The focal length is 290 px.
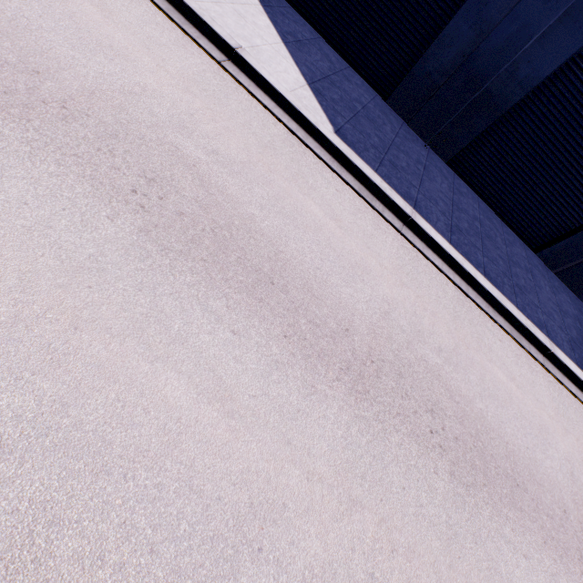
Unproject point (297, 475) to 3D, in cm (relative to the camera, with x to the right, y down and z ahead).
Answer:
(6, 181, 288)

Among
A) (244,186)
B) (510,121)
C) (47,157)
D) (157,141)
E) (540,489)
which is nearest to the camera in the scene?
(47,157)

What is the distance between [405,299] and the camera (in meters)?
5.37

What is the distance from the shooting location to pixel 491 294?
6945mm

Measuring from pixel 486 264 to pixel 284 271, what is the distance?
21.0 feet

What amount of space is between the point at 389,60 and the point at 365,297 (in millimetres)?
9147

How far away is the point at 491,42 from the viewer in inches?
314

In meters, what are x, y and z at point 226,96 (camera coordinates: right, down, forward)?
(-1.20, -3.59, 5.36)

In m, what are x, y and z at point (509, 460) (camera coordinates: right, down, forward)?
(3.58, 2.77, 4.78)

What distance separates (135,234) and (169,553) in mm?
2847

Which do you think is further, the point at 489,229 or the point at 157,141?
the point at 489,229

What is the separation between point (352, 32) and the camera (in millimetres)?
9391

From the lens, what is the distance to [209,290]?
3314 millimetres

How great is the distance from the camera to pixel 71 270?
2.66 metres

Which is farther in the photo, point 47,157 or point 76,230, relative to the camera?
point 47,157

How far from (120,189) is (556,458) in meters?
8.53

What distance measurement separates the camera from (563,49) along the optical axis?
303 inches

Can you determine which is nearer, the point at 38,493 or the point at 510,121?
the point at 38,493

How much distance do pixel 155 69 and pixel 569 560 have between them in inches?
391

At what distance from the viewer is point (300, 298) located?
399cm

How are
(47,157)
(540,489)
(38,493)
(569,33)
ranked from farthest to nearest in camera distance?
(569,33)
(540,489)
(47,157)
(38,493)

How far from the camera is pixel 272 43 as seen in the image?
6992mm

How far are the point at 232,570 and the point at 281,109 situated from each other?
23.3 feet
